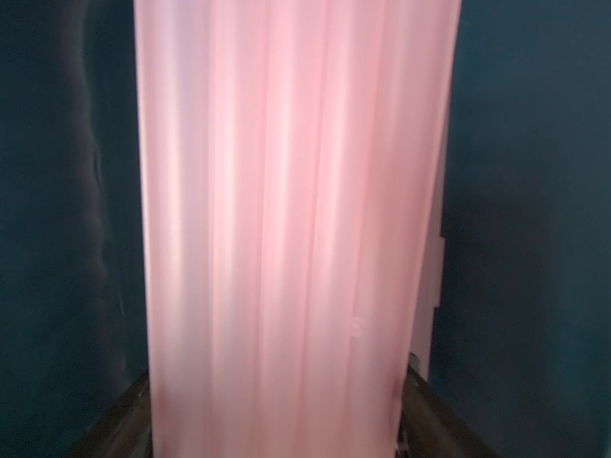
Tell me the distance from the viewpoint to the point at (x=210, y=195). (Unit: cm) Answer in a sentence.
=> The depth is 6.6 centimetres.
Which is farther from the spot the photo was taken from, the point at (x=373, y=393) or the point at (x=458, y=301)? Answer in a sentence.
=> That would be the point at (x=458, y=301).
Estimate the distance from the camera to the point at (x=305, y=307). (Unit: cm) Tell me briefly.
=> Maybe 7.6 centimetres.
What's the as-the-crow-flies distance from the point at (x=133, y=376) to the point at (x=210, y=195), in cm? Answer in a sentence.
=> I get 9.0 centimetres.
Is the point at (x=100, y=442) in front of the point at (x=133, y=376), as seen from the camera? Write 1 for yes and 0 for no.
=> 1
